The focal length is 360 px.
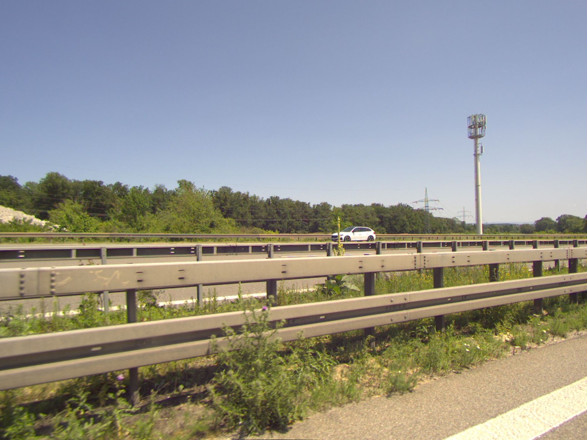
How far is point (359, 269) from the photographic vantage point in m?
4.07

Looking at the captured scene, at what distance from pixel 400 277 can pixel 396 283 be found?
114cm

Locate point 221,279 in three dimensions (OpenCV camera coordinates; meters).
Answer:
(-0.64, 0.50, 3.16)

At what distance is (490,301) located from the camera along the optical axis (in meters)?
5.04

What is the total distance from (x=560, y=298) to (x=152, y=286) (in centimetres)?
803

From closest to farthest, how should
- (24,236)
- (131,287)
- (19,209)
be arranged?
1. (131,287)
2. (24,236)
3. (19,209)

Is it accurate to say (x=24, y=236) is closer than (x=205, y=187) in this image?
Yes

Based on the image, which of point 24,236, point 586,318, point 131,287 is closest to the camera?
point 131,287

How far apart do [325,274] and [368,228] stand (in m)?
30.7

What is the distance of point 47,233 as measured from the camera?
24792 mm

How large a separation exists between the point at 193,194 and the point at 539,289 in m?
54.1

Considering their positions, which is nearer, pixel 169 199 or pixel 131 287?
pixel 131 287

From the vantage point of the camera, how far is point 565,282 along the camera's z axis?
20.9ft

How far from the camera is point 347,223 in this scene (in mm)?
61019

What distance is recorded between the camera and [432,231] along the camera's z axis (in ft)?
139

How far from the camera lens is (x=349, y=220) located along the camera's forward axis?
59.8 meters

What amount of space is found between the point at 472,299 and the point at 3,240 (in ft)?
96.2

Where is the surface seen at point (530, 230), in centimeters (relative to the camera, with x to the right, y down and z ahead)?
(3971, 175, 6221)

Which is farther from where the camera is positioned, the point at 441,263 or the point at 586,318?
the point at 586,318

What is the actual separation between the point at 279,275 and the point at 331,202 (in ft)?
193

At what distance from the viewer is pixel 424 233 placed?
4183 cm

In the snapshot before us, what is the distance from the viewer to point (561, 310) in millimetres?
6475

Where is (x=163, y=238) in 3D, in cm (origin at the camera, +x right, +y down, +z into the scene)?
(-1190, 158, 3243)
